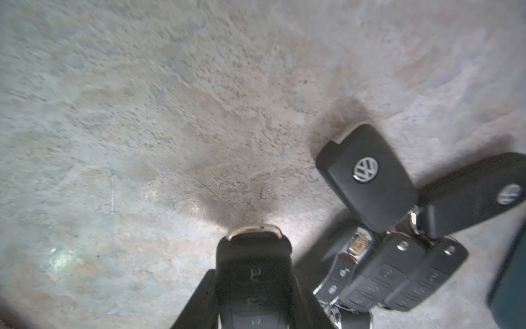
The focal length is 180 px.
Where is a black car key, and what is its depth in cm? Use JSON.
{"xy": [359, 165], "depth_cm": 9.0}
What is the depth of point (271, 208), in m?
0.112
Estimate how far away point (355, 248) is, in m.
0.112
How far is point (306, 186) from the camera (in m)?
0.109
